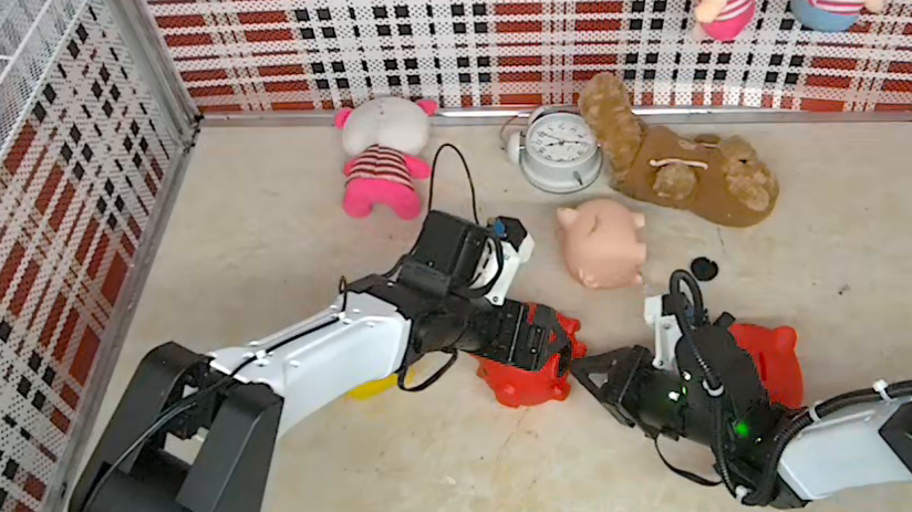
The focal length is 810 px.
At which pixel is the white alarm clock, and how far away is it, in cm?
(555, 150), 114.2 cm
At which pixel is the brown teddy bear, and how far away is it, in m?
(712, 178), 1.041 m
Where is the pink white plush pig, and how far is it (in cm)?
(383, 169), 108.0 cm
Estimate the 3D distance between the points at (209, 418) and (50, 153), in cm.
59.5
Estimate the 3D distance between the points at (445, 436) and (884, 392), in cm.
51.3
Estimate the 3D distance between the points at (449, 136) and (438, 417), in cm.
44.5
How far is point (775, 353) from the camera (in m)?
0.87
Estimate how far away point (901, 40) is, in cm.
118.4
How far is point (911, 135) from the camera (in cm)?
124.2
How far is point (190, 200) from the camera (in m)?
1.16
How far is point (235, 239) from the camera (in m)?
1.11
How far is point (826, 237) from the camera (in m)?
1.10
